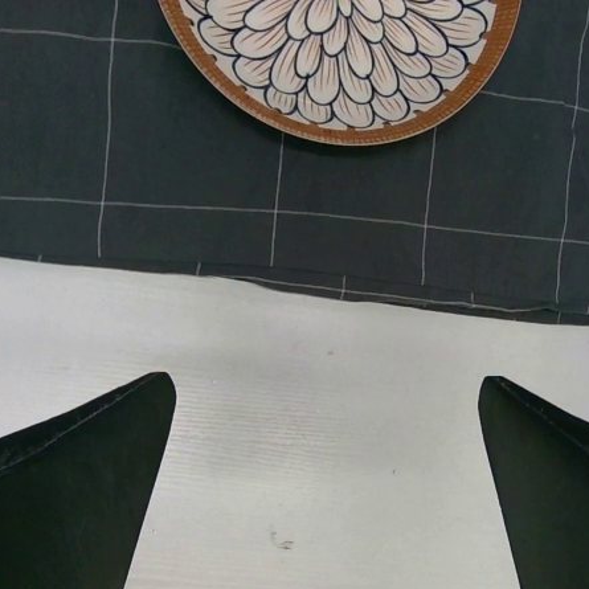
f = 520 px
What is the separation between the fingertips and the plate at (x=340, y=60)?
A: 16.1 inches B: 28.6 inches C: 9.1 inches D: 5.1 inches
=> C
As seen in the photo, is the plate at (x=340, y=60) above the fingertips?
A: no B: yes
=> B
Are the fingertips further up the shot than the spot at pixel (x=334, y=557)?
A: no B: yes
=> B
